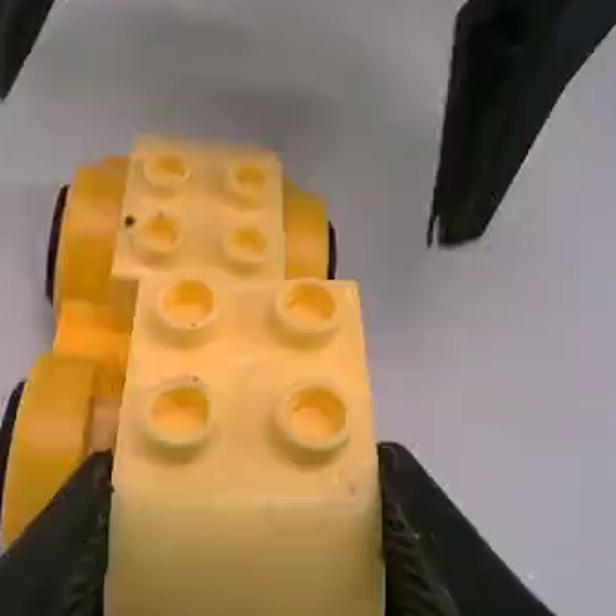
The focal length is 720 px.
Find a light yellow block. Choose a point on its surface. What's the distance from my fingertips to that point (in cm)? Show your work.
Where the fingertips would meet: pixel (247, 487), depth ≈ 9.5 cm
Light yellow block: pixel (247, 554), depth ≈ 8.0 cm
Ahead = object depth − fingertip depth = 8.0 − 9.5 = -1.5 cm
Right of the fingertips ≈ 0.0 cm
Down from the fingertips ≈ 0.2 cm
Total distance = √(ahead² + right² + down²) = √((-1.5)² + 0.0² + 0.2²) = 1.5 cm
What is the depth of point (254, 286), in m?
0.105
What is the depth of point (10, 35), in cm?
13.1
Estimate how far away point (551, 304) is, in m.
0.195
